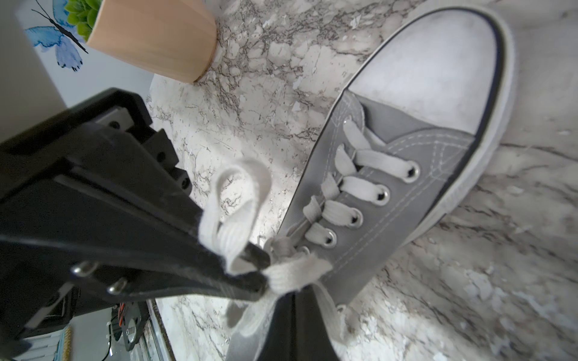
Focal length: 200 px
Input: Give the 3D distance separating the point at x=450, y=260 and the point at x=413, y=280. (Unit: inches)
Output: about 1 inch
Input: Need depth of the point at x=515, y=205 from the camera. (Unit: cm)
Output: about 10 centimeters
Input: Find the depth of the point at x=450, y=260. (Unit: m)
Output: about 0.11 meters
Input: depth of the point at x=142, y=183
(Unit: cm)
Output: about 6 centimeters
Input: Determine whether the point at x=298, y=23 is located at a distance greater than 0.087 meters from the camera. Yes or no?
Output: yes
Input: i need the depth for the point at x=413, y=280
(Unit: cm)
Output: about 12 centimeters
